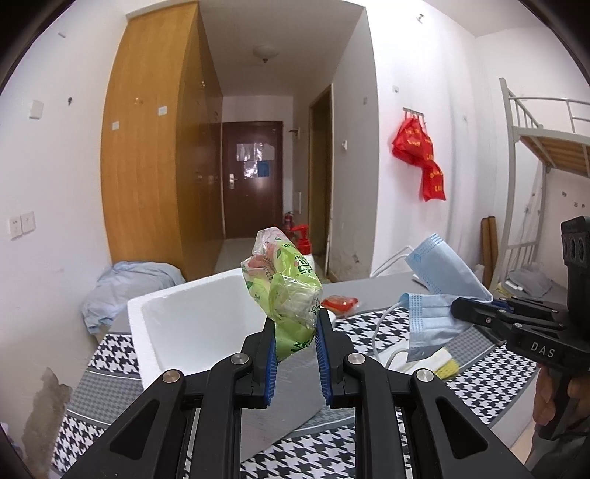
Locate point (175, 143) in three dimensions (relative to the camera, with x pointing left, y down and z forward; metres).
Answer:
(0.733, -0.685, 1.105)

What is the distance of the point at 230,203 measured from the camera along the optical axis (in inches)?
145.70

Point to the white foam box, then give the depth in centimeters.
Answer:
[192, 321], 27.1 centimeters

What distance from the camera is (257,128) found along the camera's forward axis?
338.2cm

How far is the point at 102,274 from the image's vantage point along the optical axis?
1.08 metres

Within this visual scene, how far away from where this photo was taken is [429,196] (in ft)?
4.53

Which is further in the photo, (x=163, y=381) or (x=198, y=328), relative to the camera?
(x=198, y=328)

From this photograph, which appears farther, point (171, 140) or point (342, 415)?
point (171, 140)

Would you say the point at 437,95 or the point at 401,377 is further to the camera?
the point at 437,95

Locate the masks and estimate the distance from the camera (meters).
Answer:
(439,280), 0.177 meters

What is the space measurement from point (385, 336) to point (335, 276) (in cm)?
183.5

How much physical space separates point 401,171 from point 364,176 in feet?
0.92

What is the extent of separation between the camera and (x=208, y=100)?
1900mm

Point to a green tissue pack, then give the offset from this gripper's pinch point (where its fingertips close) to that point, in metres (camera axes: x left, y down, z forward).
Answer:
(286, 287), offset (0.005, -0.020, -0.023)

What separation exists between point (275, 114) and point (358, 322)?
3.92m

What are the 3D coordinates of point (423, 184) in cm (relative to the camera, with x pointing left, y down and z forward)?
(-91.3, -52.3, 140.0)

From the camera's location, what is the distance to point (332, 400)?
0.218 feet

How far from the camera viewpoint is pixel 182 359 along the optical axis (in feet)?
0.86

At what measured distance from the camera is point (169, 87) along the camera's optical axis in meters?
0.95

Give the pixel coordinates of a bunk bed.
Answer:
[546,147]

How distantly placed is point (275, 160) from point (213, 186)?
4.454ft
